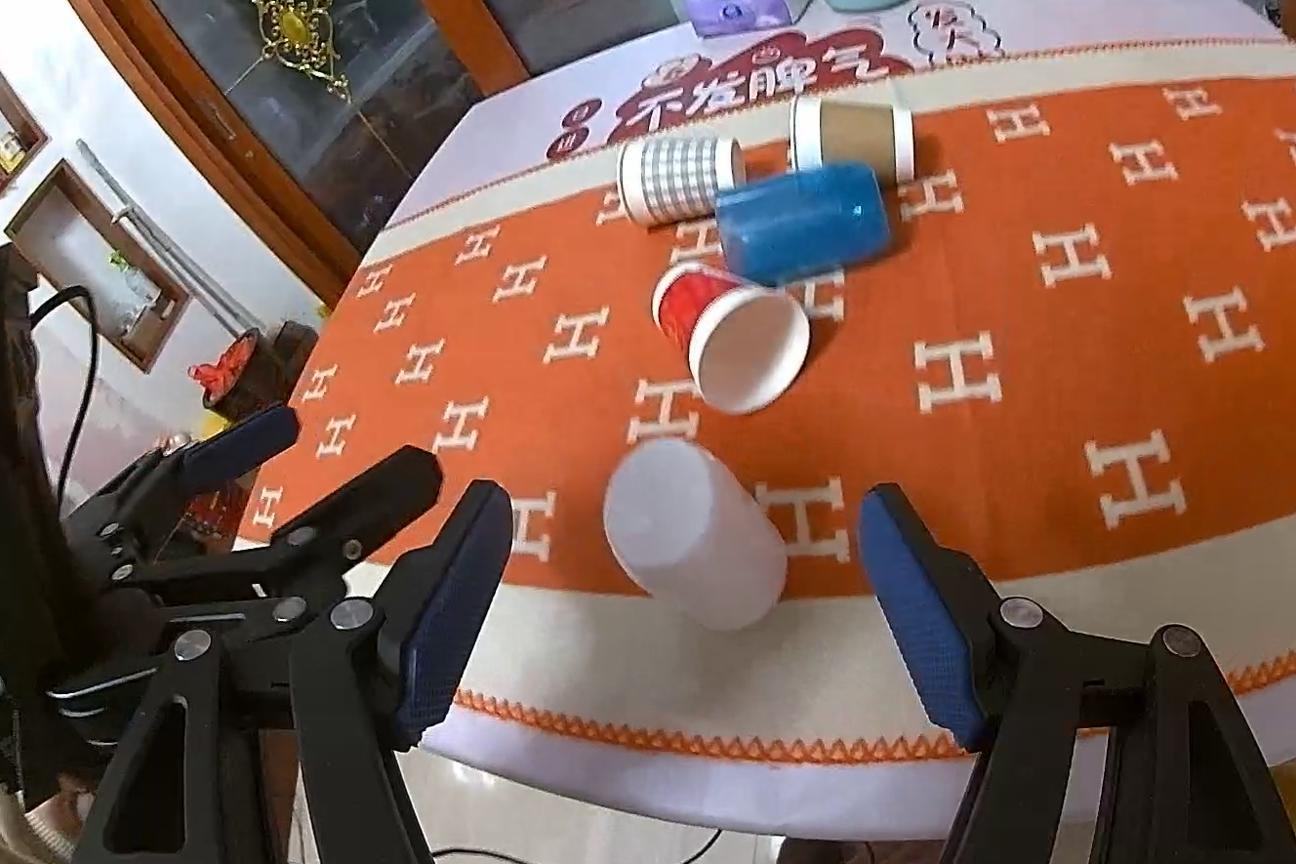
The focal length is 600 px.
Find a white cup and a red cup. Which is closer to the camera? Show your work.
White cup: at (687, 535), depth ≈ 21.6 cm
Red cup: at (742, 337), depth ≈ 32.1 cm
Compare the depths: 21.6 < 32.1
Answer: white cup
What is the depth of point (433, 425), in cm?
45.9
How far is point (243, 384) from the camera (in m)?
1.227
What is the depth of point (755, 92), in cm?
58.5
